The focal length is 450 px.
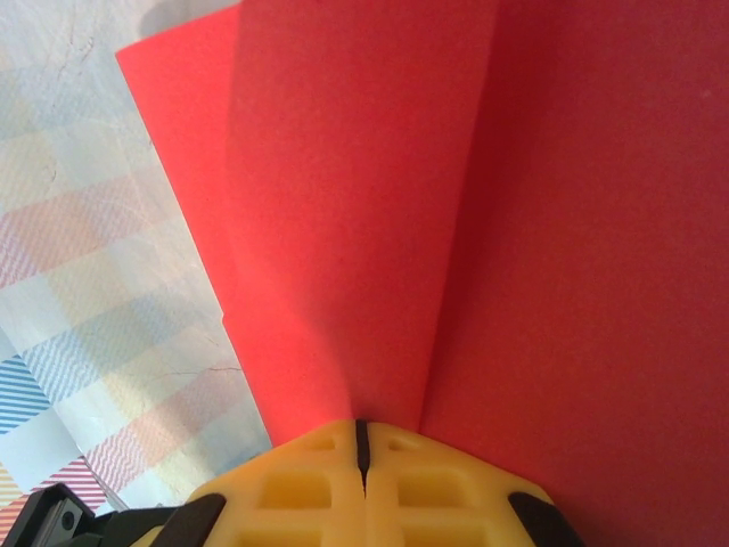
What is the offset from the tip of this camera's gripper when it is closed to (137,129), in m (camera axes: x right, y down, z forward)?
(-0.051, -0.068, 0.006)

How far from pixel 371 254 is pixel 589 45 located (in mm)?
39

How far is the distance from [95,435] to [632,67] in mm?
501

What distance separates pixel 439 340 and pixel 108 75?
90 mm

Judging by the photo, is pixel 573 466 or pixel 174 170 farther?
pixel 174 170

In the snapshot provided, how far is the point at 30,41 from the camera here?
0.115 metres

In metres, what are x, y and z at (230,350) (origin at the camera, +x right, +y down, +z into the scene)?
(-0.035, 0.020, 0.121)

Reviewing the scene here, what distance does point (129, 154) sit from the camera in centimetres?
10.7

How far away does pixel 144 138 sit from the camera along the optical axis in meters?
0.099

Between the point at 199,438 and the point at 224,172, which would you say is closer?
the point at 224,172

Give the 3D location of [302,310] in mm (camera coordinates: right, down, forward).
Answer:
(-11, 7, 86)

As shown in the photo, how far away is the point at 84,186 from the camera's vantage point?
5.39 inches

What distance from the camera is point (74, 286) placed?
20.5cm

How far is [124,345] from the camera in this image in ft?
0.638

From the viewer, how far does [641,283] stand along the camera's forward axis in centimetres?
4.5

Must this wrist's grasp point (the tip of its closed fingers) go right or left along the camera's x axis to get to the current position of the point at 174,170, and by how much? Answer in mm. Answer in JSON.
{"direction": "left", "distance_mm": 40}

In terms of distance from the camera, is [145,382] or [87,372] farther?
[87,372]

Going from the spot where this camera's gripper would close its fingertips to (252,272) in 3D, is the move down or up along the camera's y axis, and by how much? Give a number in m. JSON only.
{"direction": "up", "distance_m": 0.036}

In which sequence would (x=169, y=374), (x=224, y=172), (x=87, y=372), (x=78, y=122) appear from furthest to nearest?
1. (x=87, y=372)
2. (x=169, y=374)
3. (x=78, y=122)
4. (x=224, y=172)

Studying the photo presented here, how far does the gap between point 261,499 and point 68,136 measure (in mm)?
118

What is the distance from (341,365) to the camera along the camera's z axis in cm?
8.7

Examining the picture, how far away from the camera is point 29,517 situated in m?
0.147

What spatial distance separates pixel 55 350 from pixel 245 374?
304 mm

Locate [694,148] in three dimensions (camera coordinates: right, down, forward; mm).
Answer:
(28, -11, 37)

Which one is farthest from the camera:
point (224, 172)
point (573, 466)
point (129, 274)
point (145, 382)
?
point (145, 382)

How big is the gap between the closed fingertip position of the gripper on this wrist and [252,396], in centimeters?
4.5
